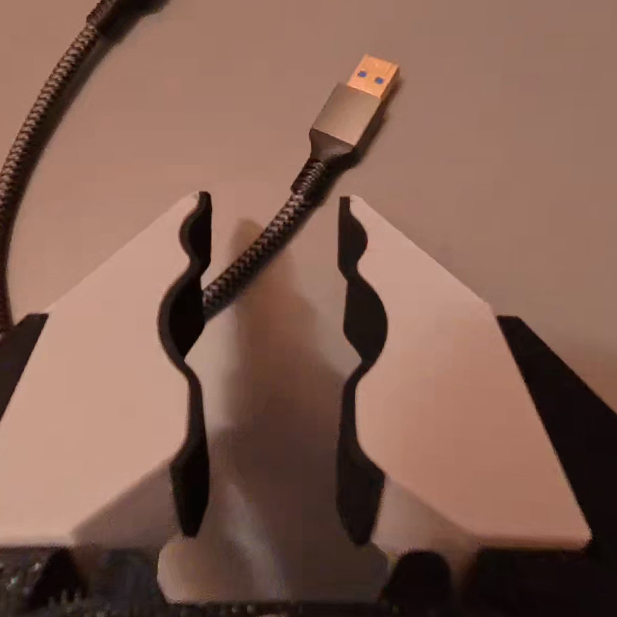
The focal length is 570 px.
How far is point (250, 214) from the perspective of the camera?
0.564ft

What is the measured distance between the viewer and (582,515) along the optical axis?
0.230 ft

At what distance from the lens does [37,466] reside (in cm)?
7.0

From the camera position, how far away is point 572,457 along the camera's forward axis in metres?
0.076

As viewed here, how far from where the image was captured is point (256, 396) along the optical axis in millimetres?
167

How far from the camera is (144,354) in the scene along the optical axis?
8.7cm

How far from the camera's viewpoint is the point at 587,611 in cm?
6.1

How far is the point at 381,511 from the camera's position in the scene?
74 mm
